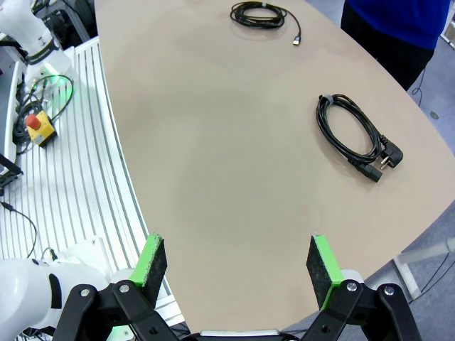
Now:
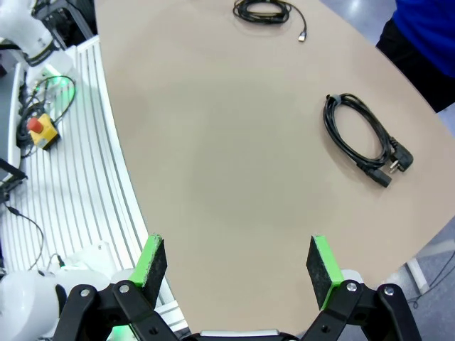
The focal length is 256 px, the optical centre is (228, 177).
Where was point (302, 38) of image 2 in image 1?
[296, 42]
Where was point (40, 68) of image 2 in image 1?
[39, 67]
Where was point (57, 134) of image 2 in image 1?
[54, 131]
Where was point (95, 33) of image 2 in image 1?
[93, 35]
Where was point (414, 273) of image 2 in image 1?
[405, 278]
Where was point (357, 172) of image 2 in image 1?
[349, 168]
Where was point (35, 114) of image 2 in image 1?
[32, 111]
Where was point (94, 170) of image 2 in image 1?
[90, 167]
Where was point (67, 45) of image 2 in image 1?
[63, 48]
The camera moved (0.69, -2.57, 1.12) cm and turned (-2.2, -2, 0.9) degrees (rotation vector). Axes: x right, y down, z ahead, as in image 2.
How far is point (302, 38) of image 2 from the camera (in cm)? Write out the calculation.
Same point in image 1: (296, 42)
Lens distortion: too large to triangulate
Estimated depth ≈ 49.1 cm
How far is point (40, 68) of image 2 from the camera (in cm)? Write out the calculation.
Same point in image 1: (39, 67)
Lens distortion: too large to triangulate
Estimated depth ≈ 66.0 cm
